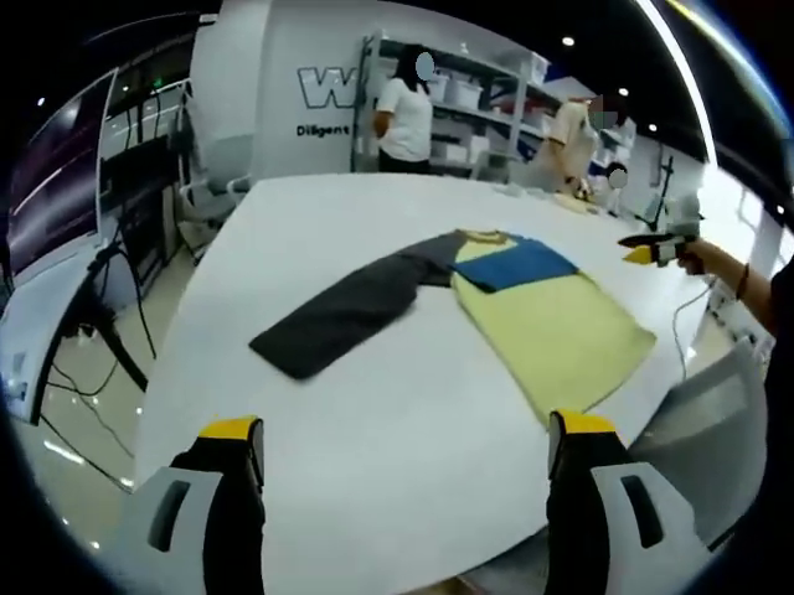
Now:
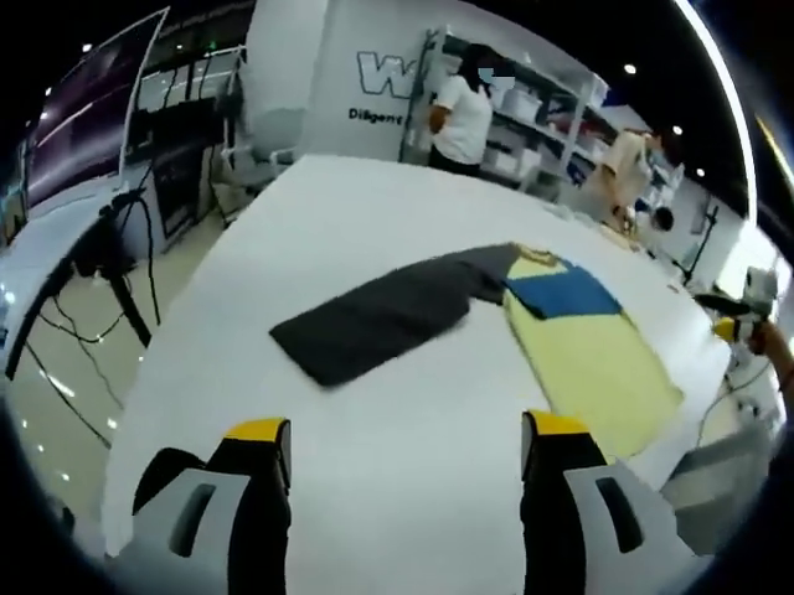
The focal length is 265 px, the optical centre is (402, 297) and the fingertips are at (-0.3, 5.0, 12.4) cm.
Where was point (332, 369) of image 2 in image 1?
[304, 365]
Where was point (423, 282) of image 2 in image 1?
[375, 279]
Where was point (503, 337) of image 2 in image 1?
[454, 315]
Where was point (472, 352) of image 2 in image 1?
[426, 333]
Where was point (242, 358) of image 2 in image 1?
[229, 371]
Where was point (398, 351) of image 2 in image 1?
[358, 341]
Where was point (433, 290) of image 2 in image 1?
[384, 285]
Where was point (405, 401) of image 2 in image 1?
[369, 381]
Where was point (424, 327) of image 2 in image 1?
[377, 319]
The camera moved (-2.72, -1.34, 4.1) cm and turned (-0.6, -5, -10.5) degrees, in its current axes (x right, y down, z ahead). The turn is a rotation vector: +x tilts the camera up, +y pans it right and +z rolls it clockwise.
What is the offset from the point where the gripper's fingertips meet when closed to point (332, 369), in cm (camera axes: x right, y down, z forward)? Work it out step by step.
Same point in image 1: (304, 365)
Lens distortion: small
With the camera's turn undone = (304, 365) rotated by (0.6, 5, 10.5) degrees = (320, 344)
Disparity in y = 344 − 369 = -25 px
Pixels from centre = 344 − 297 = 47 px
Depth = (focal length × move down − pixels from centre × move ahead) ÷ disparity = (265 × (-1.34) − 47 × 4.1) ÷ (-25) = (-355.1 − 192.7) ÷ (-25) = -547.8 ÷ (-25) = 21.9 cm
Right of the camera ≈ -6.1 cm
Down from the camera ≈ 6.3 cm
From the fingertips = (right, down, depth) − fingertips = (-6.1, 6.3, 21.9) − (-0.3, 5.0, 12.4) = (-5.8, 1.3, 9.5) cm
Would the fingertips close on that exact spot? no
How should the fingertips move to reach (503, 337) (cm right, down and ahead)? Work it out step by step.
Same point in image 1: (454, 315)
Lens distortion: too large to triangulate
Estimated depth ≈ 28.9 cm
Right of the camera ≈ 11.7 cm
Down from the camera ≈ 4.7 cm
From the fingertips = (right, down, depth) − fingertips = (11.7, 4.7, 28.9) − (-0.3, 5.0, 12.4) = (12.0, -0.3, 16.5) cm
Would the fingertips close on that exact spot? no
